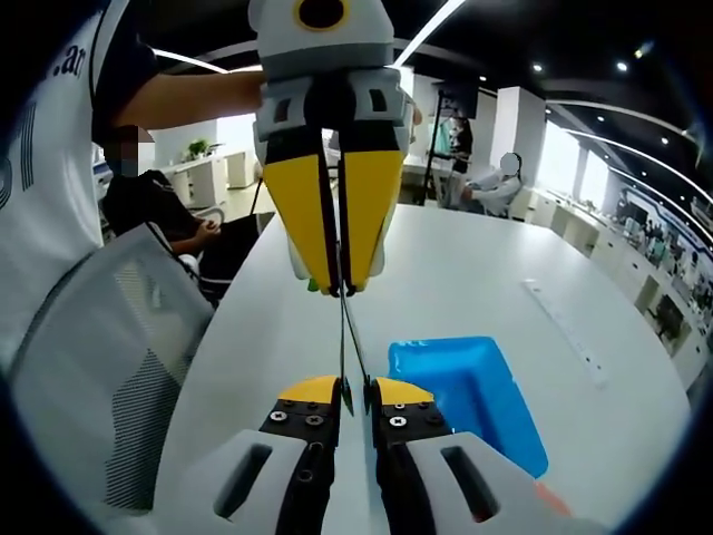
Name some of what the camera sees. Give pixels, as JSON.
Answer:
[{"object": "tweezers", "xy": [345, 318]}]

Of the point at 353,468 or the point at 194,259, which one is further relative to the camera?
the point at 194,259

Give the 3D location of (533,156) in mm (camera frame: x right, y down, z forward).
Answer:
(3126, -2070, 2982)

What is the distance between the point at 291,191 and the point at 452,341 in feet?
0.701

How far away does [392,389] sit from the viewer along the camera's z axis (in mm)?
91

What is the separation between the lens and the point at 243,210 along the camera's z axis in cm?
271.4

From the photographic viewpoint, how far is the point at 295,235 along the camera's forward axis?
7.1 cm

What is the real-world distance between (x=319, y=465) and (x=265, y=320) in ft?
0.893

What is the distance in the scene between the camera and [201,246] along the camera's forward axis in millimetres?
755

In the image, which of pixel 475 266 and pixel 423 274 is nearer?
pixel 423 274

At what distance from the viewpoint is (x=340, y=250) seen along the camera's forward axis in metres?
0.075

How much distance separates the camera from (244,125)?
3367 mm

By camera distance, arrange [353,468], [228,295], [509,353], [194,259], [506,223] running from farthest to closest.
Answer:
[506,223] → [194,259] → [228,295] → [509,353] → [353,468]

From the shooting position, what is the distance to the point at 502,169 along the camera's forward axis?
1846 millimetres

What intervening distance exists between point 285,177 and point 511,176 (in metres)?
2.456

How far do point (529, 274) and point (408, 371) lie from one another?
1.424 feet

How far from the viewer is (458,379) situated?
23.4 centimetres

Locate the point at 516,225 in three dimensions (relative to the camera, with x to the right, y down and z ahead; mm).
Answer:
(644, -190, 795)
